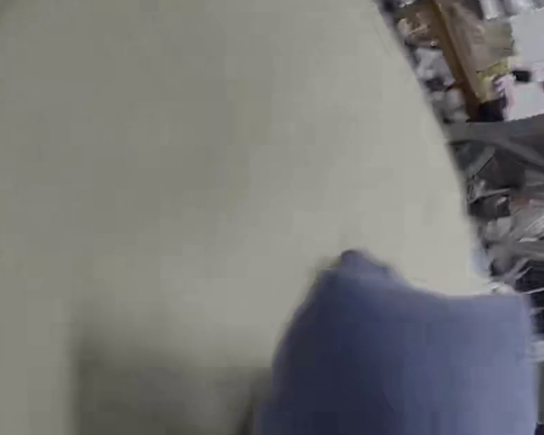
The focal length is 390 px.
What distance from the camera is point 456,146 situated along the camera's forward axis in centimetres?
147.8

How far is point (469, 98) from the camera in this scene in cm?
146.1

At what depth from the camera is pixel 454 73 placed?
1401 millimetres

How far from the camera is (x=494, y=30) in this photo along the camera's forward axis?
1.31 meters

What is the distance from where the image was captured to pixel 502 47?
4.275 ft

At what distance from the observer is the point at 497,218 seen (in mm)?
1774

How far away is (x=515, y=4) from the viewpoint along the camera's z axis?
5.91m
